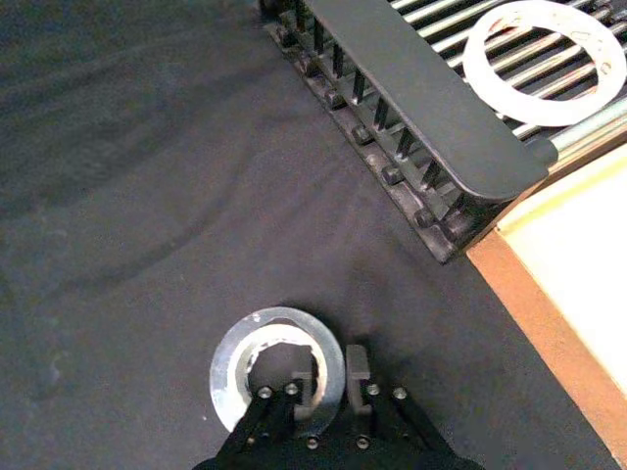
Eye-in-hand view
Input: Depth reading at the white tape at x=479, y=61 (millimeters)?
Output: The white tape at x=479, y=61 sits 232mm from the camera.
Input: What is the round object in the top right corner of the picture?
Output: It is a white ring that looks like a roll of tape.
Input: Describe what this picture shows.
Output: A robot gripper is at a ring-shaped roll of silver tape on a dark cloth, near a black rack with metal rods that has a white ring on it and a wooden-edged object with a pale surface.
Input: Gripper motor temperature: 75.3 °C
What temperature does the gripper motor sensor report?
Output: The gripper motor temperature is 75.3 °C.
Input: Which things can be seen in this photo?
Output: There are a black gripper, a silver roll of tape, a white ring, a black rack with metal rods, a wooden-edged object with a pale surface and a dark cloth.
